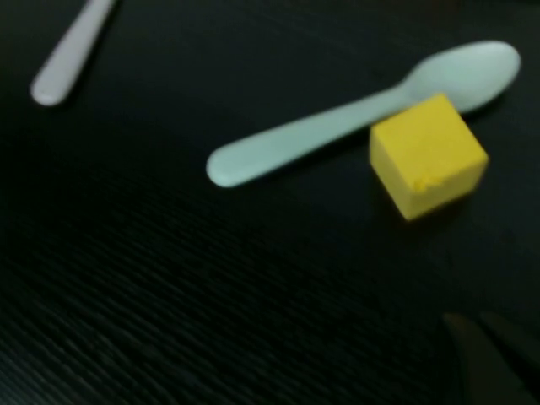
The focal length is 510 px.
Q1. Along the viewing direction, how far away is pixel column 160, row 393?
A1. 24.0 cm

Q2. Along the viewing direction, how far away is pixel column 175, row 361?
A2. 24.4 cm

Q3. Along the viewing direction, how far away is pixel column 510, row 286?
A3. 23.4 cm

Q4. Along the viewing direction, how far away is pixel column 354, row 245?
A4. 25.1 cm

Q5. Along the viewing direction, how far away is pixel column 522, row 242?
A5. 24.0 cm

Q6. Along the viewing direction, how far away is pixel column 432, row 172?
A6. 22.1 cm

